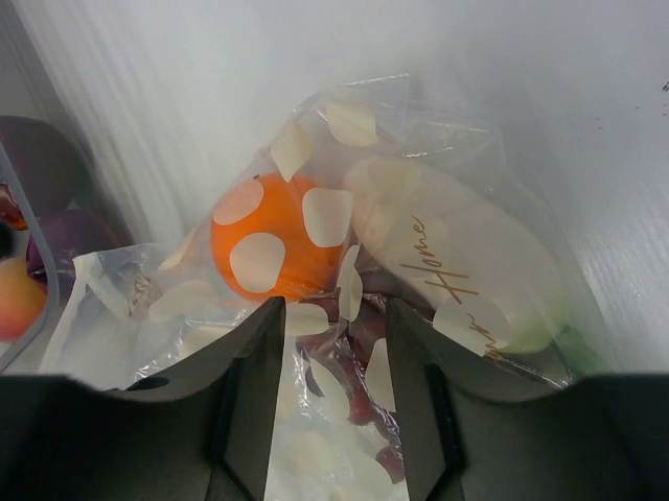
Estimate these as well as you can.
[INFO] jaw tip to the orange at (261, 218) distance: 0.06 m
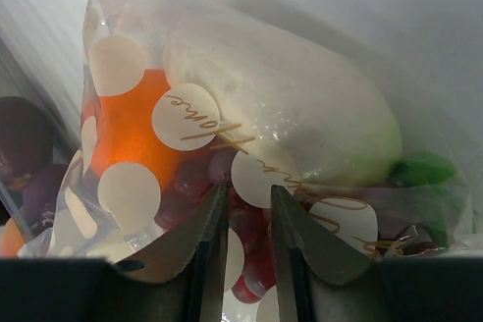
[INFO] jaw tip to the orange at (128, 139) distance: 0.05 m
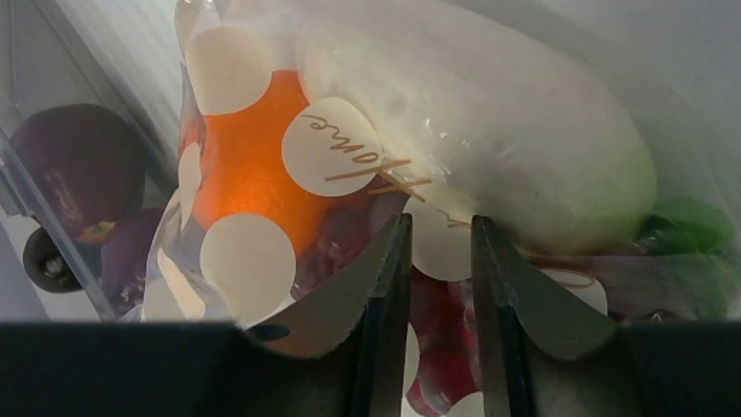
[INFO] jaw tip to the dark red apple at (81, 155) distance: 0.29 m
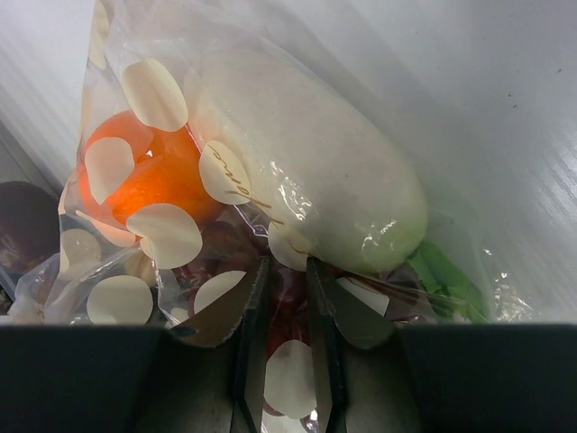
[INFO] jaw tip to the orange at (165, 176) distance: 0.06 m
